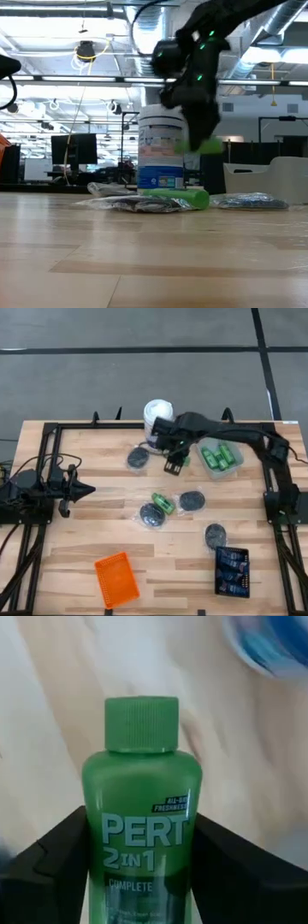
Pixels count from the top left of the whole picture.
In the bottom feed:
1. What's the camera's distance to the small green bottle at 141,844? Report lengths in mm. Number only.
79
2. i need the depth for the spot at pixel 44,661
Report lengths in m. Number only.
0.18
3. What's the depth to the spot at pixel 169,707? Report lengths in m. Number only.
0.08
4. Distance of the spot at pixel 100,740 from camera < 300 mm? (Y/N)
Y.
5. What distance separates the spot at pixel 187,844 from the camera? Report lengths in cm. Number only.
9
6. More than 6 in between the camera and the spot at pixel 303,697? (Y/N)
Y.
